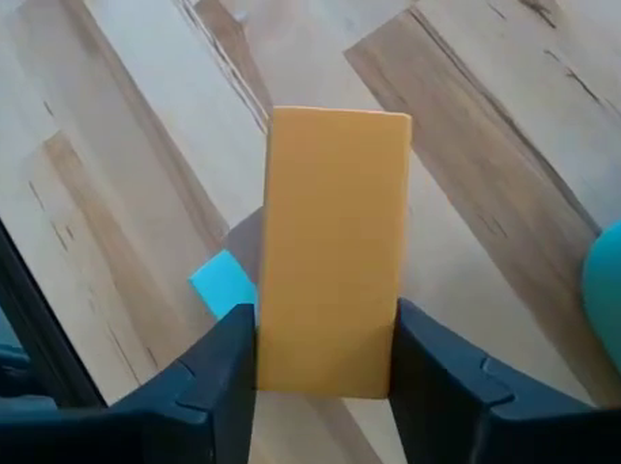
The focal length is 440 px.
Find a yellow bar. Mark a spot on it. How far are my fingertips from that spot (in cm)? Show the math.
Where the fingertips would meet: pixel (324, 319), depth ≈ 10.9 cm
Yellow bar: pixel (334, 251), depth ≈ 9.3 cm
Ahead = object depth - fingertip depth = 9.3 - 10.9 = -1.6 cm
Right of the fingertips ≈ 0.1 cm
Down from the fingertips ≈ -1.7 cm
Distance = √(ahead² + right² + down²) = √((-1.6)² + 0.1² + (-1.7)²) = 2.3 cm
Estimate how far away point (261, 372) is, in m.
0.095
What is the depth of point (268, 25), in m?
0.207
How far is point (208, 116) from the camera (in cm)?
20.9
